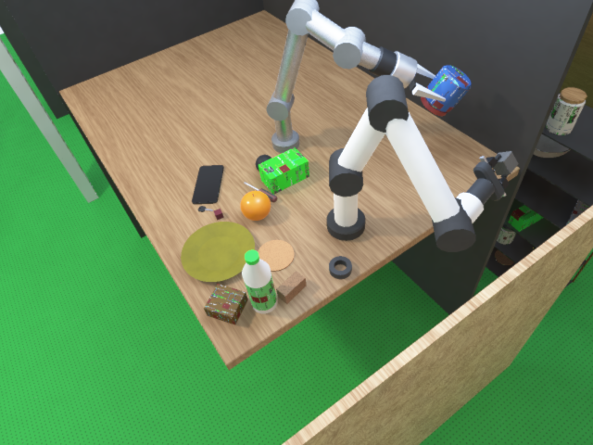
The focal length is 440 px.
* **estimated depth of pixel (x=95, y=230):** 2.55 metres
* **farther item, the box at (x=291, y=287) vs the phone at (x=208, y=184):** The phone
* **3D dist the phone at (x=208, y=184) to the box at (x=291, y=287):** 0.47 metres
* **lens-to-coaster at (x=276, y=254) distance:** 1.14 metres
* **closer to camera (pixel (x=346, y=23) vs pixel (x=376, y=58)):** Pixel (x=376, y=58)
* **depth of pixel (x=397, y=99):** 0.83 metres
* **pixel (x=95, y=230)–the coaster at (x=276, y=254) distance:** 1.79 metres
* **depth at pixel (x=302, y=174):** 1.30 metres
